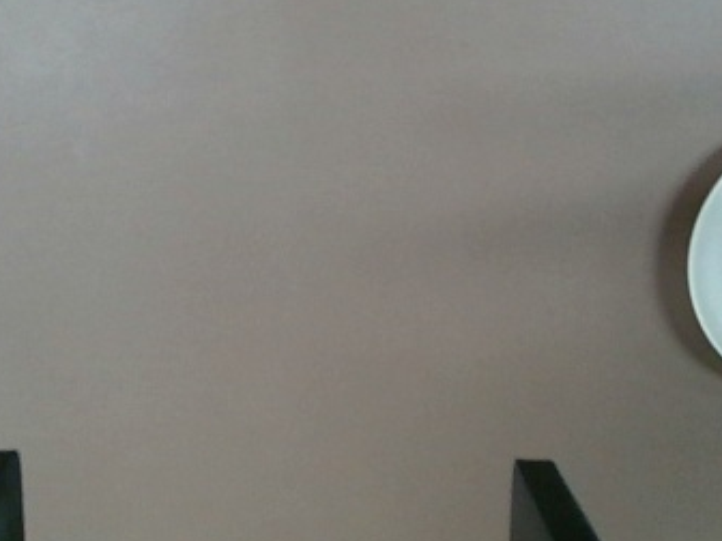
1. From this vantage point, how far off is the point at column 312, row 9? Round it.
Approximately 55 centimeters
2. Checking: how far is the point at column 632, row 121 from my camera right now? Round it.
Approximately 58 centimeters
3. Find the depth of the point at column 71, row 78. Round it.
Approximately 55 centimeters
